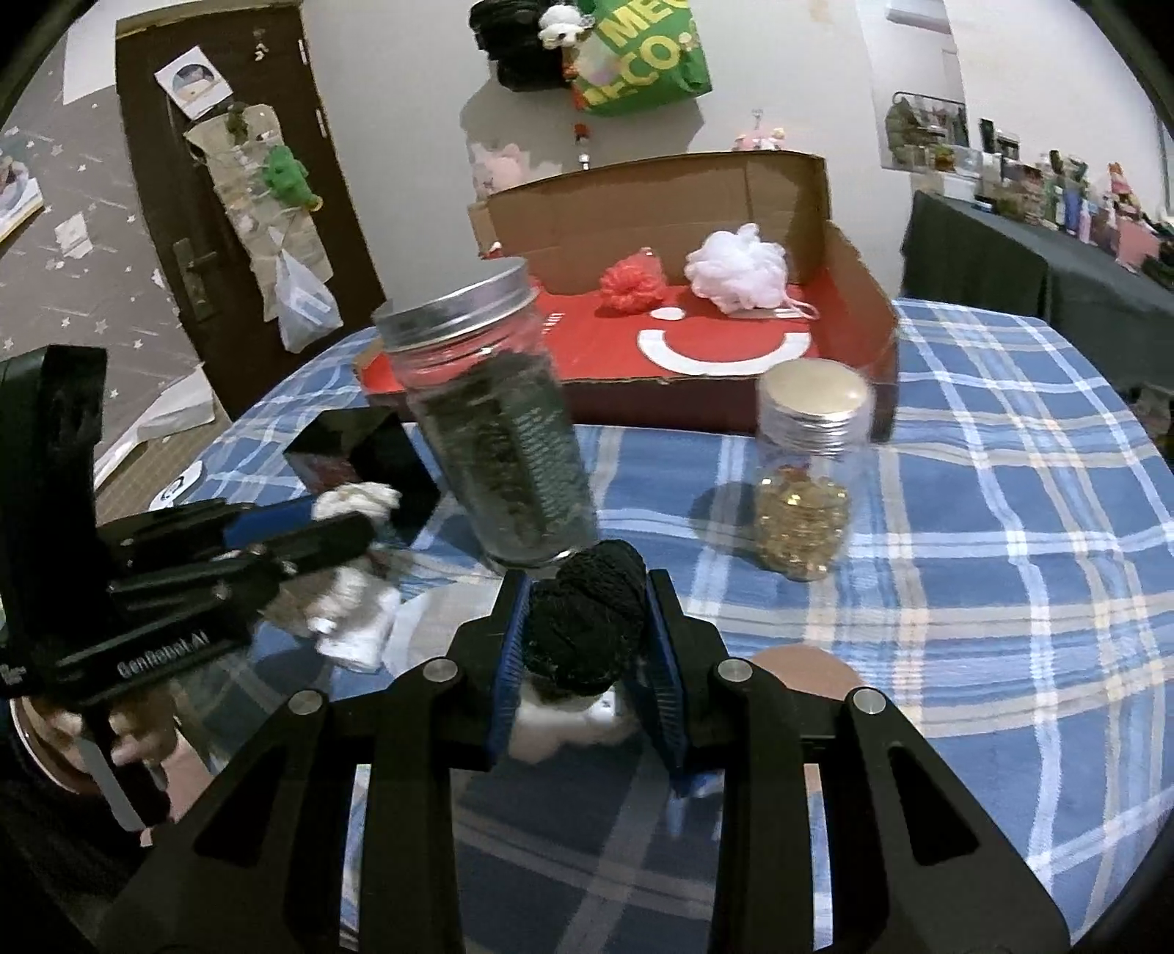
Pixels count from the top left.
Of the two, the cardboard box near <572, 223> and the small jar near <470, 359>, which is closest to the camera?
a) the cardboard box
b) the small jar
b)
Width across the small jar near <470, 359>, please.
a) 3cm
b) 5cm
b)
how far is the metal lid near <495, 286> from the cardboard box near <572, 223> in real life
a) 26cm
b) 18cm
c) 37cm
c)
